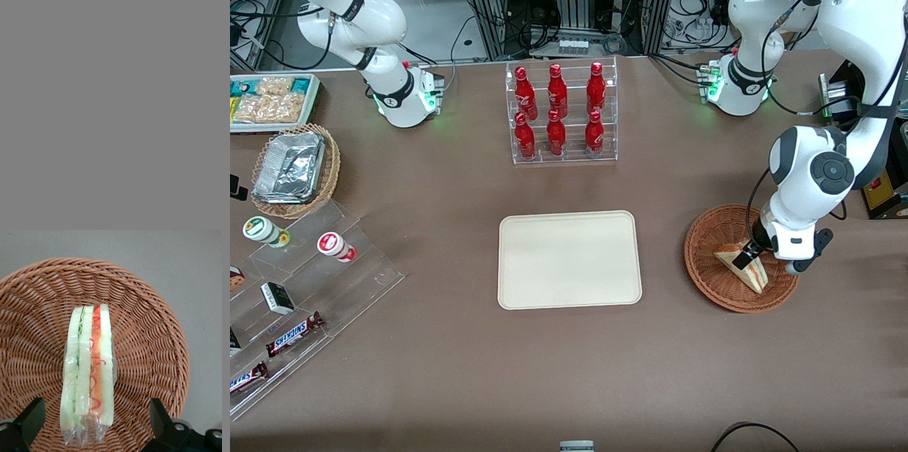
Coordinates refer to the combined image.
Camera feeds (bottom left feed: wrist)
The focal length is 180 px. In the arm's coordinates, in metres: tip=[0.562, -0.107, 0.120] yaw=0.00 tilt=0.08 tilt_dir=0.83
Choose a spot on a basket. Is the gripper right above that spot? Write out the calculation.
Basket: at (4, 341)
Where the gripper would land: (98, 399)
Offset right in the picture ≈ -0.135 m
Offset up in the picture ≈ 0.048 m
Picture right, in the arm's axes = (cos(yaw), sin(yaw)) = (cos(0.00), sin(0.00)) = (1.000, 0.000)
Picture up, in the arm's axes = (-sin(yaw), cos(yaw)) = (0.000, 1.000)
Move = offset right * picture right + offset up * picture up = -0.135 * (1.000, 0.000) + 0.048 * (0.000, 1.000) = (-0.135, 0.048) m
Target = tip + move = (0.562, -0.107) + (-0.135, 0.048) = (0.427, -0.059) m
Distance to move = sqrt((-0.135)^2 + 0.048^2) = 0.143 m
Lined up (within 0.02 m)? 0.143 >= 0.02, so no
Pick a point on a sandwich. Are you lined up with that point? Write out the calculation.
Sandwich: at (89, 378)
Where the gripper would land: (98, 399)
Offset right in the picture ≈ -0.010 m
Offset up in the picture ≈ 0.018 m
Picture right, in the arm's axes = (cos(yaw), sin(yaw)) = (cos(0.00), sin(0.00)) = (1.000, 0.000)
Picture up, in the arm's axes = (-sin(yaw), cos(yaw)) = (0.000, 1.000)
Move = offset right * picture right + offset up * picture up = -0.010 * (1.000, 0.000) + 0.018 * (0.000, 1.000) = (-0.010, 0.018) m
Target = tip + move = (0.562, -0.107) + (-0.010, 0.018) = (0.552, -0.089) m
Distance to move = sqrt((-0.010)^2 + 0.018^2) = 0.021 m
Lined up (within 0.02 m)? 0.021 >= 0.02, so no
